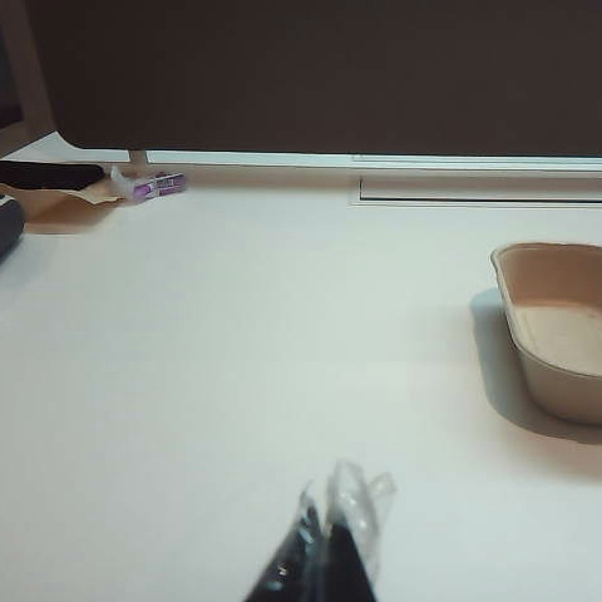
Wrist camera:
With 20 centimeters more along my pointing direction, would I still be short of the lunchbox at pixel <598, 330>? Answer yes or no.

Yes.

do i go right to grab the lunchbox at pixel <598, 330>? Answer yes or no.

Yes.

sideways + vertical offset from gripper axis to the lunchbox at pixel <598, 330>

17.9 centimeters to the right, 15.5 centimeters down.

